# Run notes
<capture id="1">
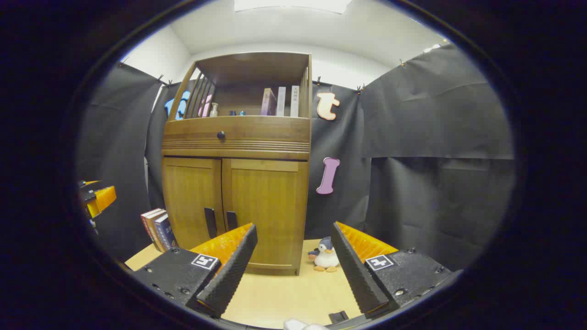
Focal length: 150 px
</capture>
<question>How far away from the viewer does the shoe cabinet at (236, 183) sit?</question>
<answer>approximately 43 cm</answer>
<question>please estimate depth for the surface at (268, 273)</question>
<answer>approximately 49 cm</answer>
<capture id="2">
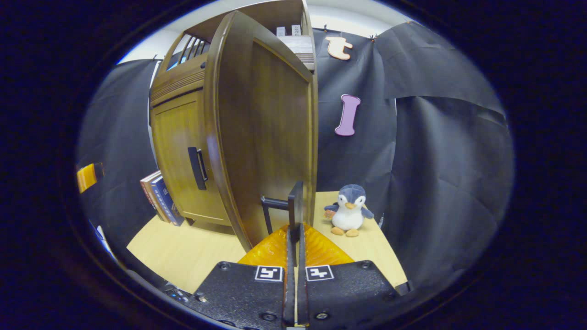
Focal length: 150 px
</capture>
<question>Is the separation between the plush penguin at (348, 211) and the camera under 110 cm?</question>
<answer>yes</answer>
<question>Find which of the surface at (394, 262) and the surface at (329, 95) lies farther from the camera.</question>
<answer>the surface at (329, 95)</answer>
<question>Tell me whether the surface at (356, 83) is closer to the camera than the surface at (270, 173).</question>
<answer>no</answer>
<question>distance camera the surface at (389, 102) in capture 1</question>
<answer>approximately 77 cm</answer>
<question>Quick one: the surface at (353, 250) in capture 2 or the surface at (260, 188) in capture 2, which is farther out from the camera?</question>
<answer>the surface at (353, 250) in capture 2</answer>
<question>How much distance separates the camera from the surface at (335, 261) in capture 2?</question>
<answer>approximately 7 cm</answer>
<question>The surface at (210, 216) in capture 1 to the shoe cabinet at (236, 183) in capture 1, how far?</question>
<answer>approximately 16 cm</answer>
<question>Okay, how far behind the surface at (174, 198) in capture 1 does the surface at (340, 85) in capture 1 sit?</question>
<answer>approximately 68 cm</answer>
